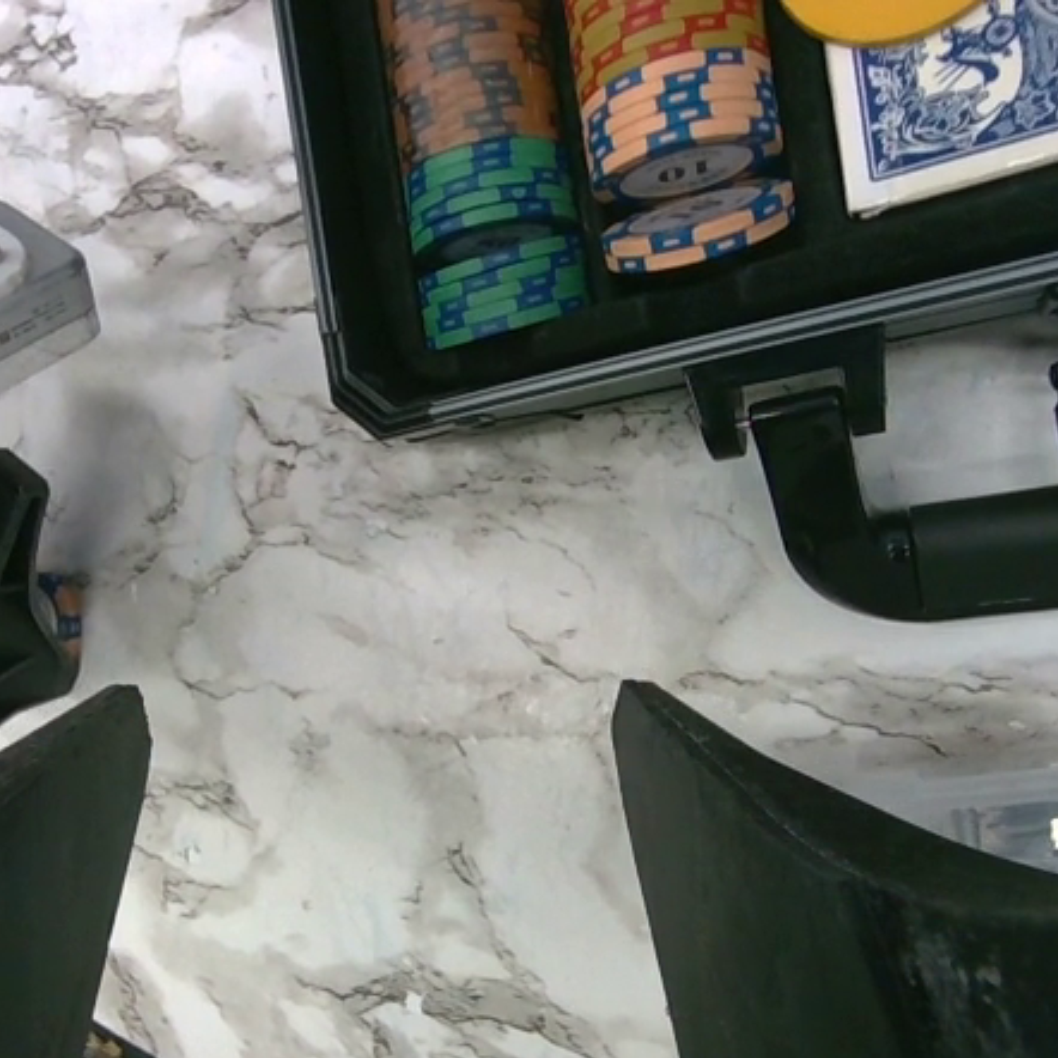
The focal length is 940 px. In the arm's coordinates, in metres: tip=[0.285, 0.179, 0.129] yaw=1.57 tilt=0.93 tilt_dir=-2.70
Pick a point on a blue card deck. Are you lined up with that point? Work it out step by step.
Blue card deck: at (989, 96)
Where the gripper would land if lowered vertically: (609, 629)
Error right in the image ≈ 0.084 m
Error up in the image ≈ 0.107 m
Image right, in the arm's axes = (cos(yaw), sin(yaw)) = (cos(1.57), sin(1.57)) = (0.001, 1.000)
Image up, in the arm's axes = (-sin(yaw), cos(yaw)) = (-1.000, 0.001)
Move = error right × image right + error up × image up = 0.084 × (0.001, 1.000) + 0.107 × (-1.000, 0.001) = (-0.107, 0.084) m
Target = tip + move = (0.285, 0.179) + (-0.107, 0.084) = (0.178, 0.263) m
Distance to move = √((-0.107)² + 0.084²) = 0.136 m
Lined up (within 0.02 m)? 0.136 ≥ 0.02, so no
